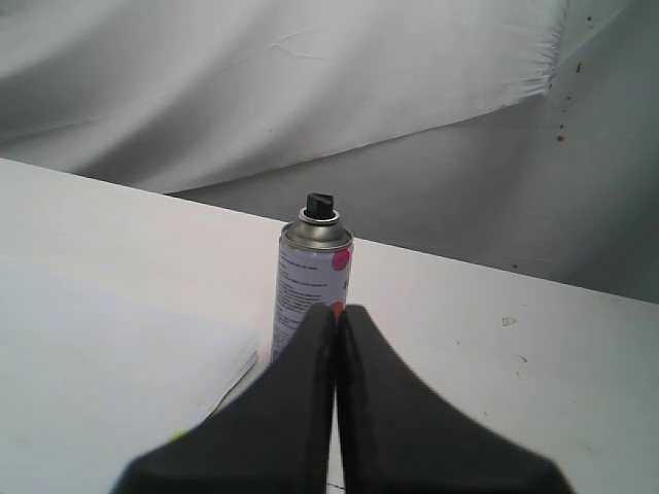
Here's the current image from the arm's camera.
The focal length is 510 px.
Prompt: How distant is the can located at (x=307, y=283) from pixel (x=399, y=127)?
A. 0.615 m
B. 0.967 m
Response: A. 0.615 m

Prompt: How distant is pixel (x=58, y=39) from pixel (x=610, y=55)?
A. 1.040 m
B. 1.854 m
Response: A. 1.040 m

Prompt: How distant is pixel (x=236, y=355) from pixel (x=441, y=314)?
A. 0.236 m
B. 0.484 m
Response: A. 0.236 m

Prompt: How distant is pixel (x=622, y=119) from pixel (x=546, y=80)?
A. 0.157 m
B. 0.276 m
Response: A. 0.157 m

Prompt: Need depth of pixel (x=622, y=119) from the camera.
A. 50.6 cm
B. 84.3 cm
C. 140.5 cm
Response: B. 84.3 cm

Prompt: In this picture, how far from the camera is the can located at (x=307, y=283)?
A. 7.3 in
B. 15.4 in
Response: B. 15.4 in

